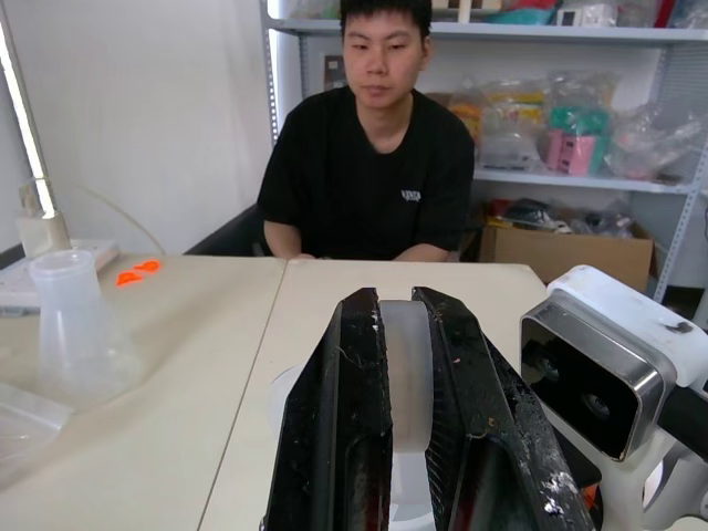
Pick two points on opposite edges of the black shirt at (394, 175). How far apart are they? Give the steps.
Real span ≈ 45.6 cm
Endpoints: (267, 169), (471, 179)
Span in the image = √((471 − 267)² + (179 − 169)²) = 204 px
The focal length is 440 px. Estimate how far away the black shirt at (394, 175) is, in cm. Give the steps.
Depth = focal length × real span / span in the image = 440 × 45.6 / 204 = 98.4 cm
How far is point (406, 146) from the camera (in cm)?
92.4
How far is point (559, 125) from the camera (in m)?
1.618
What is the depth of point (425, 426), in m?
0.078
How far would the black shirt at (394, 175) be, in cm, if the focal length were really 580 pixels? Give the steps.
Depth = focal length × real span / span in the image = 580 × 45.6 / 204 = 129.6 cm
